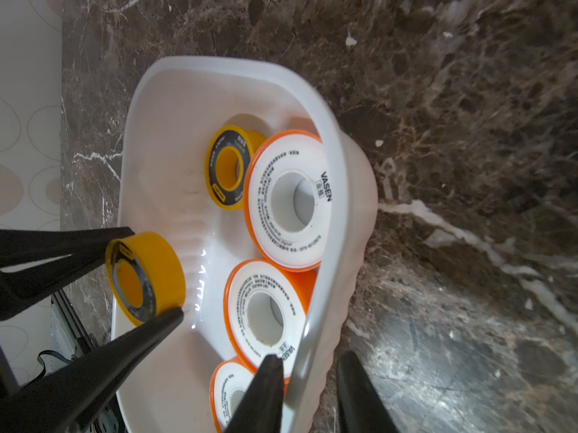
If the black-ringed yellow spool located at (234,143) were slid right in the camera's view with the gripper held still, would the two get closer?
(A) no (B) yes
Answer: (B)
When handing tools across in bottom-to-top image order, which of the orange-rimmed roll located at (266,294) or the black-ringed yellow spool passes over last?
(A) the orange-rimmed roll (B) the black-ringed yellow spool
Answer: (B)
